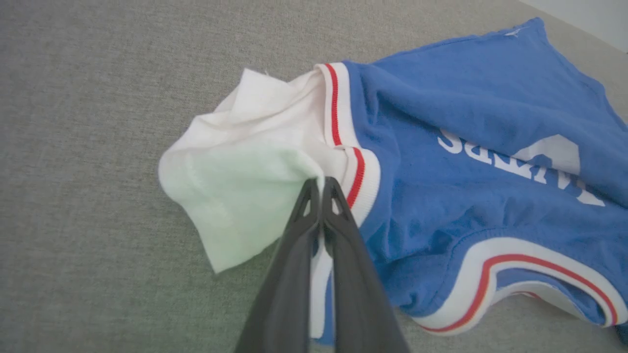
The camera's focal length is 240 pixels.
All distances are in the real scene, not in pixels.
Judging from the image, how far is the spot at [462, 168] from the spot at [113, 147]?
Answer: 0.206 m
Judging from the image, how far is the spot at [559, 181] from the spot at [291, 37]?
Answer: 0.230 m
Judging from the image, how far is the spot at [189, 283] from the spot at [235, 251]?
Answer: 0.026 m
